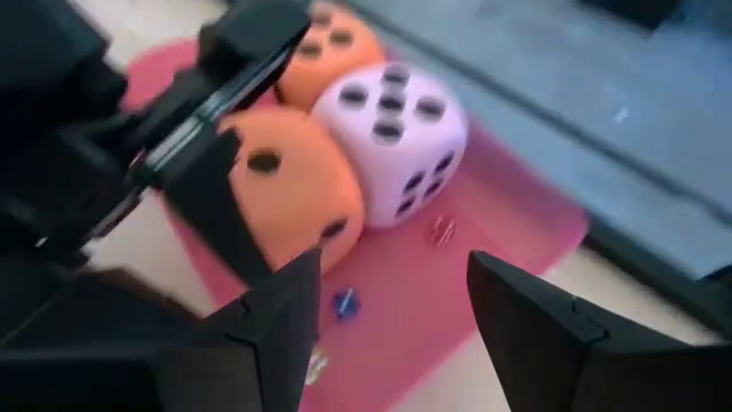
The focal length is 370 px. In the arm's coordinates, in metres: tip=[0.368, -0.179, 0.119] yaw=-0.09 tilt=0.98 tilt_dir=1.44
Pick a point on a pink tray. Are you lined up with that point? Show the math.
Pink tray: pixel (502, 247)
Where the gripper would land if it went straight down: (367, 366)
Offset right in the picture ≈ 0.097 m
Offset up in the picture ≈ 0.081 m
Picture right, in the arm's axes = (cos(yaw), sin(yaw)) = (cos(-0.09), sin(-0.09)) = (0.996, -0.090)
Picture up, in the arm's axes = (-sin(yaw), cos(yaw)) = (0.090, 0.996)
Move = offset right × picture right + offset up × picture up = 0.097 × (0.996, -0.090) + 0.081 × (0.090, 0.996) = (0.104, 0.072) m
New position = tip + move = (0.368, -0.179) + (0.104, 0.072) = (0.472, -0.107) m
Length of the move = √(0.104² + 0.072²) = 0.126 m
Lined up (within 0.02 m)? 0.126 ≥ 0.02, so no
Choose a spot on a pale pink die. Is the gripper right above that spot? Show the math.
Pale pink die: pixel (394, 126)
Where the gripper would land if it went straight down: (367, 366)
Offset right in the picture ≈ 0.009 m
Offset up in the picture ≈ 0.110 m
Picture right, in the arm's axes = (cos(yaw), sin(yaw)) = (cos(-0.09), sin(-0.09)) = (0.996, -0.090)
Picture up, in the arm's axes = (-sin(yaw), cos(yaw)) = (0.090, 0.996)
Move = offset right × picture right + offset up × picture up = 0.009 × (0.996, -0.090) + 0.110 × (0.090, 0.996) = (0.019, 0.109) m
New position = tip + move = (0.368, -0.179) + (0.019, 0.109) = (0.387, -0.070) m
Length of the move = √(0.019² + 0.109²) = 0.111 m
Lined up (within 0.02 m)? 0.111 ≥ 0.02, so no
